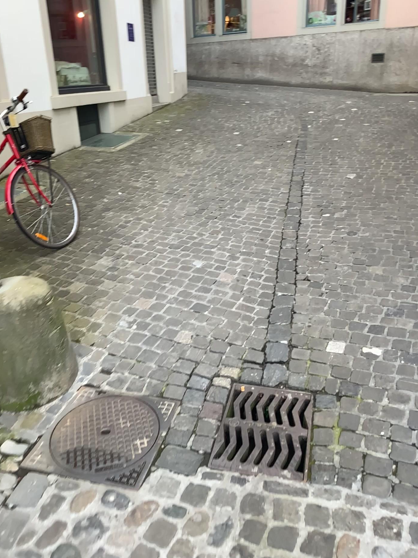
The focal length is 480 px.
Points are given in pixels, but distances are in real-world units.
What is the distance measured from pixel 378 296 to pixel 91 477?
6.47ft

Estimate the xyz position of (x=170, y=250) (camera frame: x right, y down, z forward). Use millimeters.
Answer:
(-297, -218, 3670)

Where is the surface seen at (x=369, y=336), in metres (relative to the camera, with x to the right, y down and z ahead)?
(0.87, 0.31, 2.61)

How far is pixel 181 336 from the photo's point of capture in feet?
8.92

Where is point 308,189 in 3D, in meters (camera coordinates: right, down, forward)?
(1.01, -0.91, 4.88)

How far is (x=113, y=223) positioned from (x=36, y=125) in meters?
1.01

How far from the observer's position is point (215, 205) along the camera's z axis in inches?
179

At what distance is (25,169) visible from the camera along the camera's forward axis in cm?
354

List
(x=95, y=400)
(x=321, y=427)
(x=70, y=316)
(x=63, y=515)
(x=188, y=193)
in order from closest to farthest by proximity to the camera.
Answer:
(x=63, y=515) < (x=321, y=427) < (x=95, y=400) < (x=70, y=316) < (x=188, y=193)

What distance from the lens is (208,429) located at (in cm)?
210

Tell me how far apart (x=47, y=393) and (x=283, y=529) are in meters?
1.25

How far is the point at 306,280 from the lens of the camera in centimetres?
325

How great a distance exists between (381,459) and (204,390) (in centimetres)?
84

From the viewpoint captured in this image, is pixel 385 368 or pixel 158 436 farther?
pixel 385 368

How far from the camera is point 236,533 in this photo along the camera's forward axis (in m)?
1.64

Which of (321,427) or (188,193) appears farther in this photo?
(188,193)

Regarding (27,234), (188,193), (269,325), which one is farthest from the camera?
(188,193)

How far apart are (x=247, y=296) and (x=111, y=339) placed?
92cm

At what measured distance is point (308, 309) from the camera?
292 cm

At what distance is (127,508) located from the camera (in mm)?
1751

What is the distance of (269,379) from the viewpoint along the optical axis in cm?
238

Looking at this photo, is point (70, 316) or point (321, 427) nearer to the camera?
point (321, 427)

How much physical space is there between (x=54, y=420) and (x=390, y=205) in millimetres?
3459
